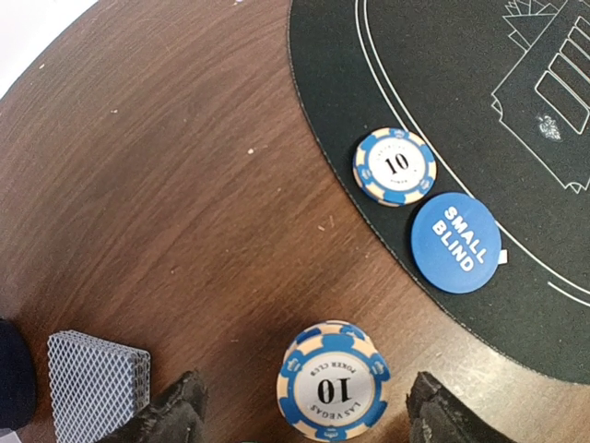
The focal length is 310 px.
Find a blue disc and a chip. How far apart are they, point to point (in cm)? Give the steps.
Blue disc: at (455, 233), depth ≈ 13.6 cm
Chip: at (394, 168), depth ≈ 14.2 cm
Difference across the image ≈ 4.3 cm
Depth difference = 14.2 - 13.6 = 0.6 cm
Total distance = √(difference across the image² + depth difference²) = √(4.3² + 0.6²) = 4.3 cm
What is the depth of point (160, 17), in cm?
19.7
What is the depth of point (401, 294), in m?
0.14
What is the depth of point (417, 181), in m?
0.14
